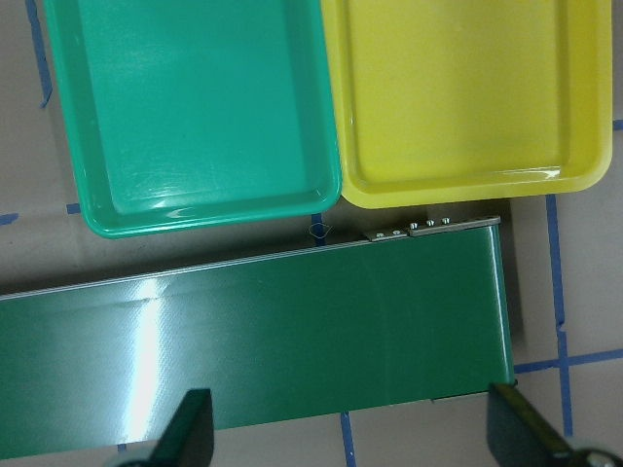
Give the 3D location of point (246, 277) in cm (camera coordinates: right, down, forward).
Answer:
(-5.8, 3.9, 39.5)

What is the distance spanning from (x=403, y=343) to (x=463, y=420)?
0.157 meters

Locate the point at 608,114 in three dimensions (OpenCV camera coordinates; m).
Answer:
(0.273, -0.111, 0.417)

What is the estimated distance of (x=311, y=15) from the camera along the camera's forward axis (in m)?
0.405

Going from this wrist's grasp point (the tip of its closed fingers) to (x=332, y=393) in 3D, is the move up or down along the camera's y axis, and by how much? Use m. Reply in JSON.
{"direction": "down", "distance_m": 0.086}

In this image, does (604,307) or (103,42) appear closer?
(103,42)

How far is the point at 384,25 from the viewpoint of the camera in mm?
433

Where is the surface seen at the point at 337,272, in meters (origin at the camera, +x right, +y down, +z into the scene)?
(0.021, 0.034, 0.395)

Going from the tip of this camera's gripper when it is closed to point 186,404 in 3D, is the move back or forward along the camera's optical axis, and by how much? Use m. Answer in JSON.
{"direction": "back", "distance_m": 0.027}

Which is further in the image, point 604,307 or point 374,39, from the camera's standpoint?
point 604,307

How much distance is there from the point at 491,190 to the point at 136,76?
35.6 cm

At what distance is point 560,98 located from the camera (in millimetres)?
441

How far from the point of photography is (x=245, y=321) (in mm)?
400

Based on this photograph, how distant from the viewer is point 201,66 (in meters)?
0.436

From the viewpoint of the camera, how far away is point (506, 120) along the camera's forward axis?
0.445m

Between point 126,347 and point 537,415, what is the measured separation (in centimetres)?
36.4

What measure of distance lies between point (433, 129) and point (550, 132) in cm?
11.6

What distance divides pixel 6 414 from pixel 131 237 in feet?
0.633

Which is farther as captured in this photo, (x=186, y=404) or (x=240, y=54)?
(x=240, y=54)

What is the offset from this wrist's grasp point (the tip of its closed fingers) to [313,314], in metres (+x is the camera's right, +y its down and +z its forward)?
(-0.011, 0.014, 0.239)

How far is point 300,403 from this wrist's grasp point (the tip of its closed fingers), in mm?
265

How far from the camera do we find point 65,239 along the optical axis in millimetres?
460

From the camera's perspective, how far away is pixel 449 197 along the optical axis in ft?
1.403

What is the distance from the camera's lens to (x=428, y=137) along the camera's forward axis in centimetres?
44.7

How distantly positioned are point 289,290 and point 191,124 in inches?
7.53

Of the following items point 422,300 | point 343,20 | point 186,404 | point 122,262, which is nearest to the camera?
point 186,404

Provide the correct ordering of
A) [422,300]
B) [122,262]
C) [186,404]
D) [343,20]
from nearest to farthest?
1. [186,404]
2. [422,300]
3. [343,20]
4. [122,262]
